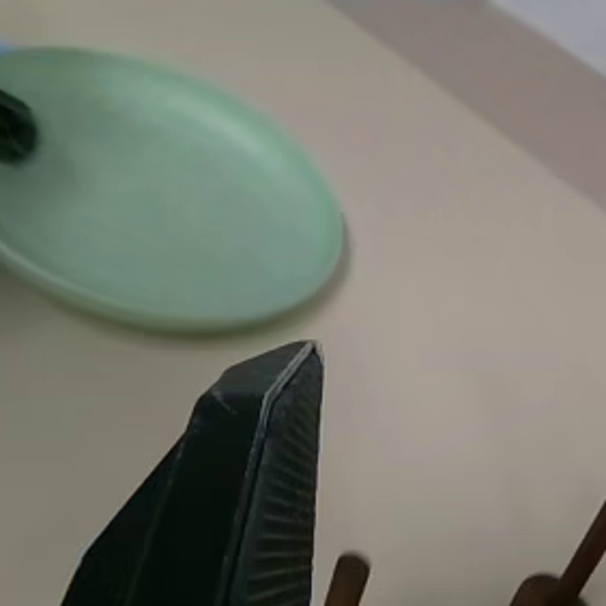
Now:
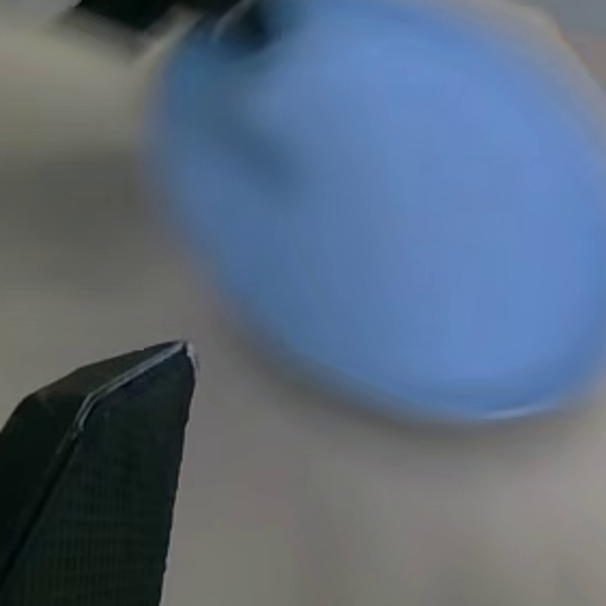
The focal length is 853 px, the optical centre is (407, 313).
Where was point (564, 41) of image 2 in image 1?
[336, 11]
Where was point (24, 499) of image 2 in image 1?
on the gripper
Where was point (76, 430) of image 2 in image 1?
on the gripper
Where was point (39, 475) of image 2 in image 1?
on the gripper
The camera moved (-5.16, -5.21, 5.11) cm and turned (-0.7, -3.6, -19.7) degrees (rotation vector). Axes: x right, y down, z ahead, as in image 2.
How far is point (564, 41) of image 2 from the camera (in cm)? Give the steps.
Match in image 1: (336, 11)
Lens distortion: small
Corrected for the turn = (336, 11) rotated by (0.7, 3.6, 19.7) degrees = (497, 2)
Shift in x = 497 - 564 = -67 px
Pixels from centre = 497 - 407 = 90 px
Depth = (focal length * move right - pixels from centre * move ahead) / shift = (853 * (-5.16) - 90 * 5.11) / (-67) = (-4401.48 - 459.9) / (-67) = -4861.38 / (-67) = 72.6 cm
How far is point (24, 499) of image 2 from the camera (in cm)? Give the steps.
Match in image 1: it moves with the camera, so can't triangulate
Depth by eye ≈ 6.4 cm
